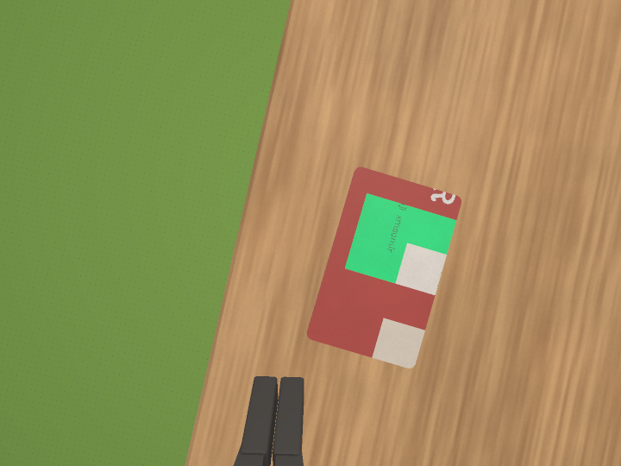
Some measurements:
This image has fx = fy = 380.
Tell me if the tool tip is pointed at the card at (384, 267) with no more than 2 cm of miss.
no
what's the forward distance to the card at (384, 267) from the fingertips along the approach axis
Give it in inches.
Roughly 3.1 in ahead of the tips.
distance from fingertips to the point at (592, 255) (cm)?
That's about 16.8 cm.
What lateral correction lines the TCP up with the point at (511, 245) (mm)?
That's 104 mm to the right.
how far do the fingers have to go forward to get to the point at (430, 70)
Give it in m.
0.126 m ahead.
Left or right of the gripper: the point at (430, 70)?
The point at (430, 70)? right.
